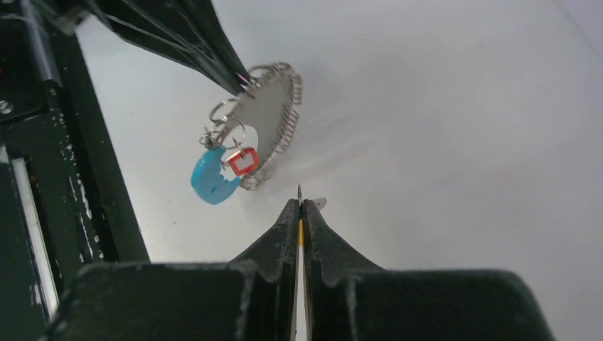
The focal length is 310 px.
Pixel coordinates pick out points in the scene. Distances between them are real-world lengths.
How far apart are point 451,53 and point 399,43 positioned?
7.9cm

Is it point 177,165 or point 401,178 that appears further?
point 401,178

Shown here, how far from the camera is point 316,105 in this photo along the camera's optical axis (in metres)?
0.39

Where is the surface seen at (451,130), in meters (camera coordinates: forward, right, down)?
(0.404, 0.196, -0.054)

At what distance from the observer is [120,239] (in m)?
0.33

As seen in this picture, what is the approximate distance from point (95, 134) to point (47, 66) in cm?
10.6

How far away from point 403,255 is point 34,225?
1.306 ft

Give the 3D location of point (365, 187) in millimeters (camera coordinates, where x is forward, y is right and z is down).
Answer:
(368, 74, 20)

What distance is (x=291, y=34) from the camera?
0.42 meters

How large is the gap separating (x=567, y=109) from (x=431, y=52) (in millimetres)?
211

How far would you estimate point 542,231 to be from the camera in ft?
1.24

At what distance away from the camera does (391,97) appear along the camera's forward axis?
0.41 meters

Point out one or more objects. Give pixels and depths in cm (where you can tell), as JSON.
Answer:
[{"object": "red tag", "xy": [243, 160], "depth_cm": 24.2}, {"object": "keyring", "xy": [267, 117]}]

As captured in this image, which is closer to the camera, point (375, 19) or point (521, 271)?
point (521, 271)

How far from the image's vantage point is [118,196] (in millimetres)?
342

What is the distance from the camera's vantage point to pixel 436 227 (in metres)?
0.36

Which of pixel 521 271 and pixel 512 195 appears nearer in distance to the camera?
pixel 521 271

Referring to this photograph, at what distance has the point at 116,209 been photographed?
338mm
